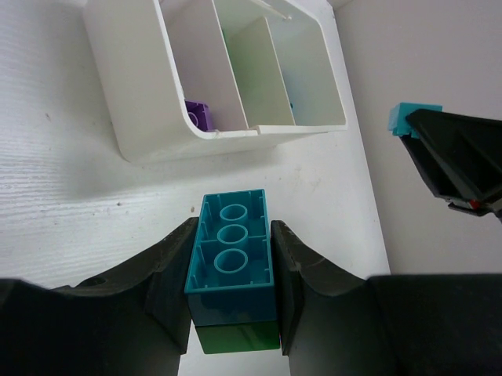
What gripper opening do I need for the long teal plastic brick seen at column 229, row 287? ~1.2in
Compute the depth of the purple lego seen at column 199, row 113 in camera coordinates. ~9.6in
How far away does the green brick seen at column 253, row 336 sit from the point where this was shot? ~4.4in
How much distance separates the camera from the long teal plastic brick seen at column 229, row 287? ~4.0in
